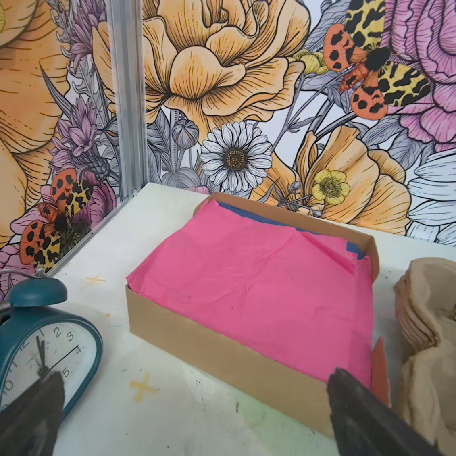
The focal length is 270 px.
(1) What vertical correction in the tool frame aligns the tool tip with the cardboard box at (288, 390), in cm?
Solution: 9.7 centimetres down.
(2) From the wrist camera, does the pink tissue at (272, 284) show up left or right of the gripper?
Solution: Right.
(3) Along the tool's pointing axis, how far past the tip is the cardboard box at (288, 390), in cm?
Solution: ~6.7 centimetres.
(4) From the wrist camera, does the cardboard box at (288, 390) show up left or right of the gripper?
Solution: Right.
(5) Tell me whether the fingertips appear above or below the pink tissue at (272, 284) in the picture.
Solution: Below.
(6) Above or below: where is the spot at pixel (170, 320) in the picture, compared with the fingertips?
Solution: Above.
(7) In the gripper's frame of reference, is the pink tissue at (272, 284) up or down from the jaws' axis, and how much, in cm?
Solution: 7.7 centimetres down.
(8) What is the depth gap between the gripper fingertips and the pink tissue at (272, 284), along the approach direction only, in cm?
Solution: ~15.9 centimetres.
